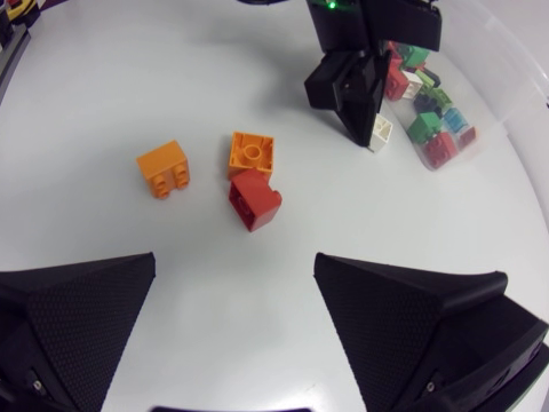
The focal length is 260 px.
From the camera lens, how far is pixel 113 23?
0.863 feet

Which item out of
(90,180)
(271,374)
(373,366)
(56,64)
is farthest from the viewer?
(56,64)

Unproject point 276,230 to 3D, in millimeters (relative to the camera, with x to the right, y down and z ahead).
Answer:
(1, 18, 193)

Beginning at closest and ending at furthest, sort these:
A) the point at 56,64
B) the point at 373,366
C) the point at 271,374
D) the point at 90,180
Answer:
the point at 373,366 < the point at 271,374 < the point at 90,180 < the point at 56,64

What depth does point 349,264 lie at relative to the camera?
9.0 cm

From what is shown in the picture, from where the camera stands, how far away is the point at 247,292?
0.171 metres

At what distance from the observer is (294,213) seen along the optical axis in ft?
0.661

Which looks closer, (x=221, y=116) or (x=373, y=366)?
(x=373, y=366)

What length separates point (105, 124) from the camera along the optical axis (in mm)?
195

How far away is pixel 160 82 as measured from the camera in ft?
0.745

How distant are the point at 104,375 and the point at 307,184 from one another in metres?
0.191

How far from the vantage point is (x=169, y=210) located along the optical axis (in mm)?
180

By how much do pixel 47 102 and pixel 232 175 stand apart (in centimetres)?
23.6

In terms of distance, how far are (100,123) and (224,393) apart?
24.9 cm

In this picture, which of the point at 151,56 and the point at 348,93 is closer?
the point at 348,93

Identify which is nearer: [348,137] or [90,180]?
[90,180]

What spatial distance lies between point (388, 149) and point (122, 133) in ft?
0.862

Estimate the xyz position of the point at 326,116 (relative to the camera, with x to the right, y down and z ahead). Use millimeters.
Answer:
(55, -91, 252)

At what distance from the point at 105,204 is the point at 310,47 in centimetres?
31.2

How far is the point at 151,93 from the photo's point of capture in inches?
8.63

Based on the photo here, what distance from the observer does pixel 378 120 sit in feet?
0.816

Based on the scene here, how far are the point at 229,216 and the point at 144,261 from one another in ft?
0.306

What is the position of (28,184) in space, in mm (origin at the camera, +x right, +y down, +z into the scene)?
(-218, -16, 154)
